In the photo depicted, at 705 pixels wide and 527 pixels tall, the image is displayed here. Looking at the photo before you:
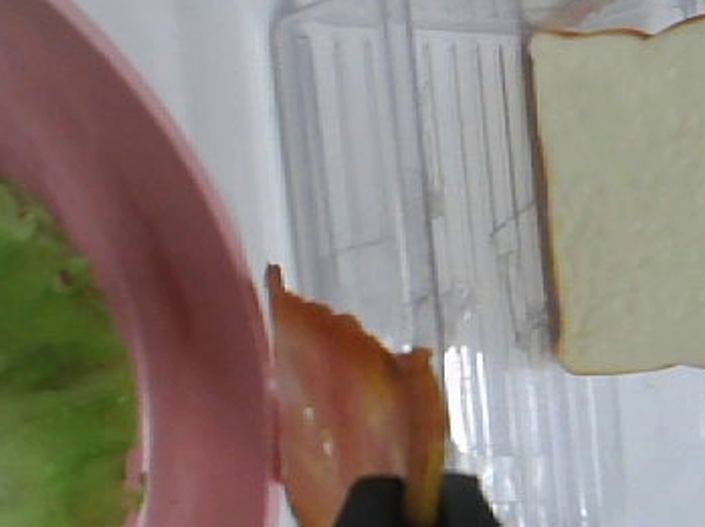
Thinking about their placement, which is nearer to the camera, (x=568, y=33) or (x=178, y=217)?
(x=178, y=217)

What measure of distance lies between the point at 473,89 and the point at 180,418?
13.8cm

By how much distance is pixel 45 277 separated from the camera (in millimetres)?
176

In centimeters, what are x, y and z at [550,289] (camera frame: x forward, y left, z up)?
(31.2, -6.3, -0.8)

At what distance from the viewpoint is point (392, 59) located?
207mm

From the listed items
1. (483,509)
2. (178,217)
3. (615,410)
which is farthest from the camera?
(615,410)

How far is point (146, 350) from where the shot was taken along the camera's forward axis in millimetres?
204

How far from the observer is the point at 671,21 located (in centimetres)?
28.5

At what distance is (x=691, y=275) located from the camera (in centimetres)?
28.0

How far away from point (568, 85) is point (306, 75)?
90mm

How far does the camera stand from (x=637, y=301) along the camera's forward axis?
0.959 feet

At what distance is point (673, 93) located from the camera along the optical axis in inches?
10.90

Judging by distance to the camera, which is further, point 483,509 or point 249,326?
point 249,326

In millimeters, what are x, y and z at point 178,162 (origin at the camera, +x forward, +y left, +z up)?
(191, 33, 19)

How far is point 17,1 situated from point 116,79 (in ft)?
0.066

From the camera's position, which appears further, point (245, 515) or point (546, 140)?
point (546, 140)

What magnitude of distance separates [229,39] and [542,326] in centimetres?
13.9

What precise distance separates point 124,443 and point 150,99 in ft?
0.210

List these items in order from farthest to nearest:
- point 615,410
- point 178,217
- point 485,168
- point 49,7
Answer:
point 615,410 > point 485,168 > point 178,217 > point 49,7

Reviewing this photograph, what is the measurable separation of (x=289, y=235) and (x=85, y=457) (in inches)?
3.29

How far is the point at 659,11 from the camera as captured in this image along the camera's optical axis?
28.5cm

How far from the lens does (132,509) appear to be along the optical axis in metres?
0.200

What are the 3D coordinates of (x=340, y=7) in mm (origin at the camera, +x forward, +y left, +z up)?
(251, 3, 64)
